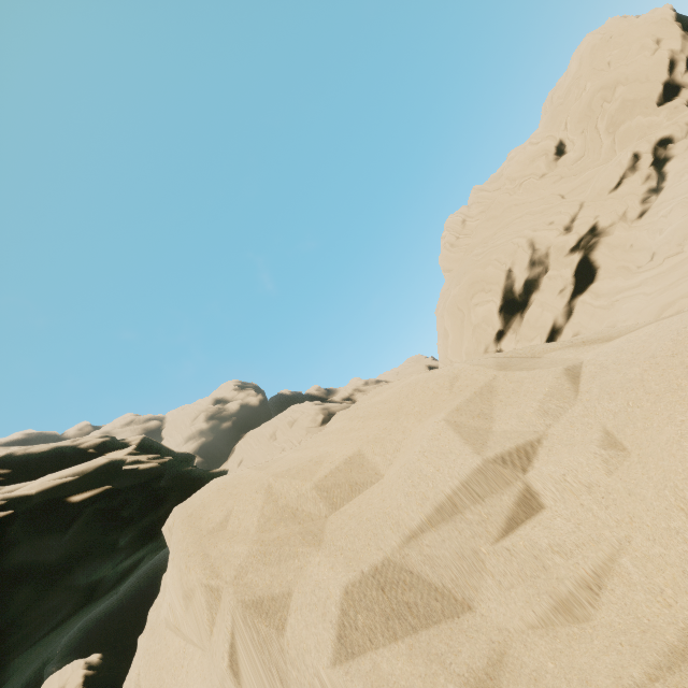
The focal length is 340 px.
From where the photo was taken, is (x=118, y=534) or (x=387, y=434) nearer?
(x=387, y=434)

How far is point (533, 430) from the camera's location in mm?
1635

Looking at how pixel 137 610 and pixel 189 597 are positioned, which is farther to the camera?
pixel 137 610

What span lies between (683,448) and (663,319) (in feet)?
3.33

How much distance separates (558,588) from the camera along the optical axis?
1.21m

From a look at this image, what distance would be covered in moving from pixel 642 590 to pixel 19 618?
14.6m

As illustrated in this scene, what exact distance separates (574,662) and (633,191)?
40.4 metres

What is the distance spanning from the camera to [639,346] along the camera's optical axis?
1655 millimetres

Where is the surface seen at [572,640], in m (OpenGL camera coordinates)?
(0.75, -0.97, -1.12)

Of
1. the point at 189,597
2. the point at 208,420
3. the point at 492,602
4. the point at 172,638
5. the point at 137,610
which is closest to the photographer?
the point at 492,602

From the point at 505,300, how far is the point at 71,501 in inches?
1319

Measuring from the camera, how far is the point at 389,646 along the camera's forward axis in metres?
1.30

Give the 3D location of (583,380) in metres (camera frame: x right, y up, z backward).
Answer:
(1.21, -0.18, -1.74)

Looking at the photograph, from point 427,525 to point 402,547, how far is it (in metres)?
0.14

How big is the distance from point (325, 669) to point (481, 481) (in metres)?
0.95

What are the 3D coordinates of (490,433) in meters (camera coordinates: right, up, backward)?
(0.73, -0.45, -1.71)

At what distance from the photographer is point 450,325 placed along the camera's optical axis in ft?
127

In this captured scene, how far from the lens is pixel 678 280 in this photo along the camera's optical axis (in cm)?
2472

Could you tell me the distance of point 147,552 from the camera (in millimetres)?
11992

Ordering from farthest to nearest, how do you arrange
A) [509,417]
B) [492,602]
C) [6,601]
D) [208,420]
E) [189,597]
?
[208,420]
[6,601]
[189,597]
[509,417]
[492,602]

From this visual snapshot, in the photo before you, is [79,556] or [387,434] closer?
[387,434]

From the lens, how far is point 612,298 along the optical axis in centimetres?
2875

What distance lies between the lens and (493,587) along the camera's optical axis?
132cm
